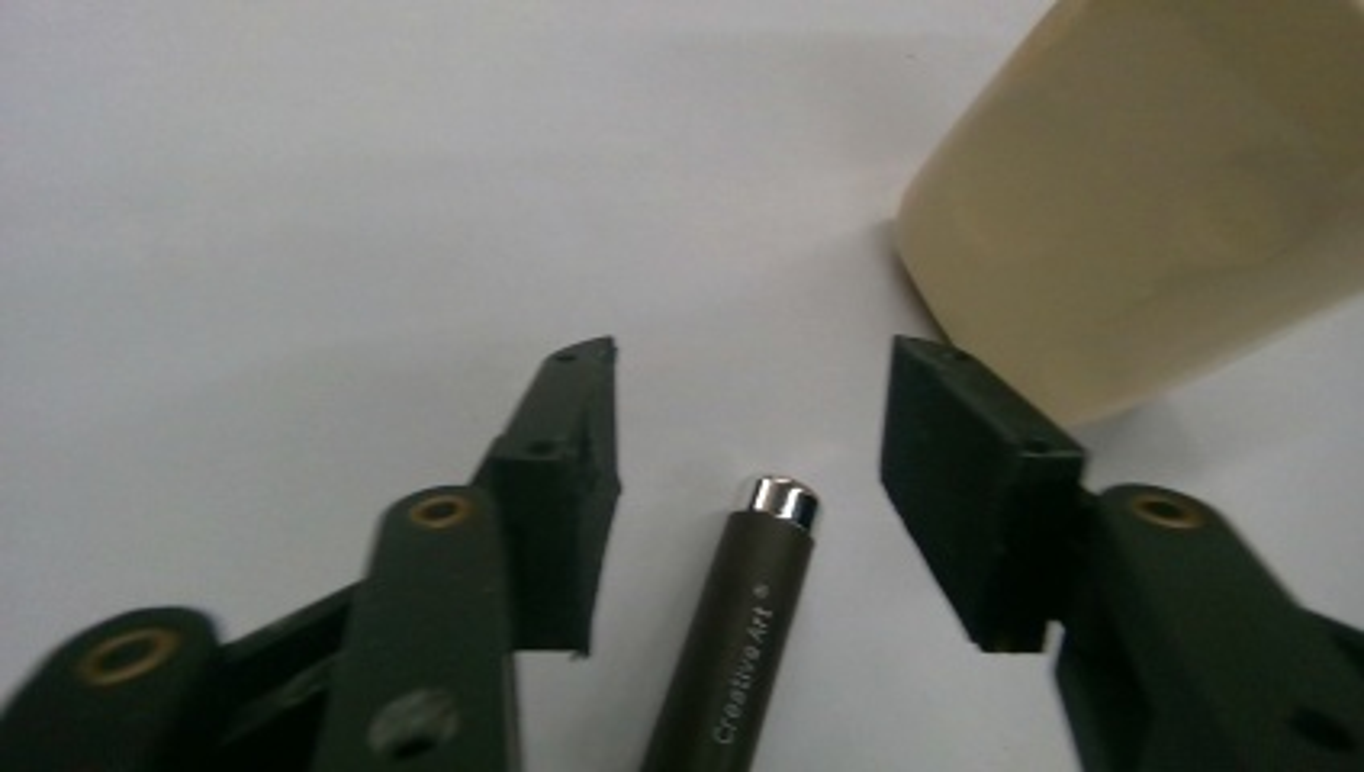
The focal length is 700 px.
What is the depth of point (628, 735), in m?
0.13
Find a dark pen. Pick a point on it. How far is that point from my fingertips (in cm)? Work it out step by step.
Where the fingertips would meet: at (745, 426), depth ≈ 11.2 cm
Dark pen: at (728, 661), depth ≈ 12.7 cm
Forward = object depth - fingertip depth = 12.7 - 11.2 = 1.5 cm
Right of the fingertips ≈ -0.2 cm
Down from the fingertips ≈ 4.4 cm
Total distance = sqrt(forward^2 + right^2 + down^2) = sqrt(1.5^2 + (-0.2)^2 + 4.4^2) = 4.7 cm
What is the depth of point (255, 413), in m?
0.14
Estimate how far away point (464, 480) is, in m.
0.15
